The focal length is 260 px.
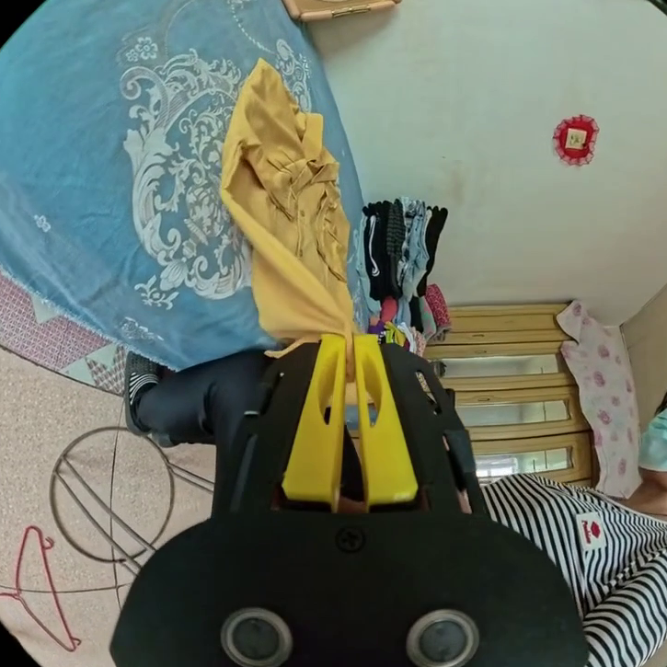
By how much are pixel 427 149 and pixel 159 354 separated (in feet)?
5.367

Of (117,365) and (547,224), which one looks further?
(547,224)

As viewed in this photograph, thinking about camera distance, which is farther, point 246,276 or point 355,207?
point 355,207

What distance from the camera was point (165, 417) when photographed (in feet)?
1.804

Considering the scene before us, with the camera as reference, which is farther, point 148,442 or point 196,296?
point 148,442

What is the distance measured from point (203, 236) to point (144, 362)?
1.894 ft

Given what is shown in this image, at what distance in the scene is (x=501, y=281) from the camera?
222.6 cm

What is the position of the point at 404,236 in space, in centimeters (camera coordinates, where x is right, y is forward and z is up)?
(39.9, 138.7, 55.6)

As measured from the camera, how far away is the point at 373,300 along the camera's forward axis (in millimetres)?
1663

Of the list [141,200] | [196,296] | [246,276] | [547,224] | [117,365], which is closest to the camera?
[141,200]

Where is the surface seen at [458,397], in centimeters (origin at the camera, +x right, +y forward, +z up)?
(124.1, 232.7, -63.5)

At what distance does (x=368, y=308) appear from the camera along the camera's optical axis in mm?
1653

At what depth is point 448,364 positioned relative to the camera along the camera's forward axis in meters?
2.522

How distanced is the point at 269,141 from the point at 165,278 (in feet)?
1.537

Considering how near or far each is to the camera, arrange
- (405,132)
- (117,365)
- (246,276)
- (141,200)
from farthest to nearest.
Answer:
(405,132) > (117,365) > (246,276) > (141,200)

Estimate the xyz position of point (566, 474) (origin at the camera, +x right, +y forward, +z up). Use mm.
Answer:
(2247, 1615, -1353)

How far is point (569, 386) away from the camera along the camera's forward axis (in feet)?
6.372

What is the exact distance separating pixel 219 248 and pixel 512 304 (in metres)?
3.089

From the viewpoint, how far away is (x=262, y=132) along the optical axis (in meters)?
0.513

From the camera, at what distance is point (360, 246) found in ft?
4.763

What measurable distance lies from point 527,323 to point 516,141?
6.532 ft

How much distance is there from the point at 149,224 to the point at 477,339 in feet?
9.300

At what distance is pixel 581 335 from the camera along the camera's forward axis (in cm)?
202.0
